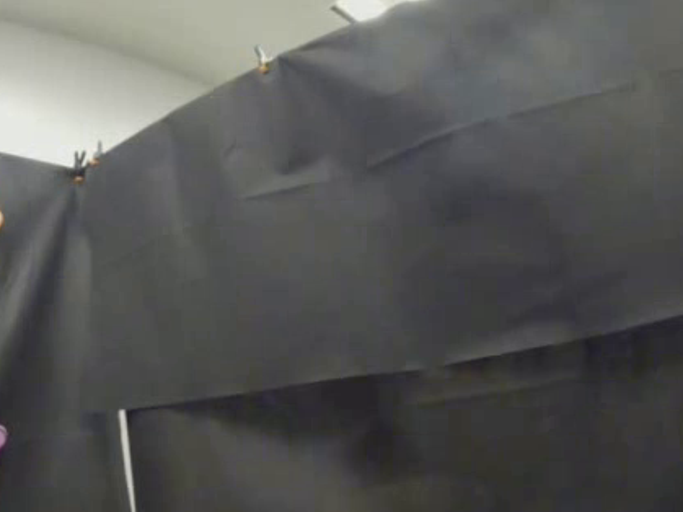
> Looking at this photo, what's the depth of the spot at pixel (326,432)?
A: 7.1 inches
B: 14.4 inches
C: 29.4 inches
C
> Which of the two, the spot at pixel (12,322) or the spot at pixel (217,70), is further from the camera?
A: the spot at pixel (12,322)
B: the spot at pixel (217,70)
B
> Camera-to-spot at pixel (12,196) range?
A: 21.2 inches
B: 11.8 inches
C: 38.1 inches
C
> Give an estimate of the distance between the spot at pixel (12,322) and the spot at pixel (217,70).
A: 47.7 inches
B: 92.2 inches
B
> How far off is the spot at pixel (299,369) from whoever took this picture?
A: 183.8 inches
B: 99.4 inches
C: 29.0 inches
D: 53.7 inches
C
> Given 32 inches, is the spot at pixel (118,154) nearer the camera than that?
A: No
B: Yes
A
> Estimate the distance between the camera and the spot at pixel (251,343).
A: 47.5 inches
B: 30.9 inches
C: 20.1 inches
B
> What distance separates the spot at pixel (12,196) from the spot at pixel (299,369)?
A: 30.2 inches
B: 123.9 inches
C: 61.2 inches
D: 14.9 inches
A
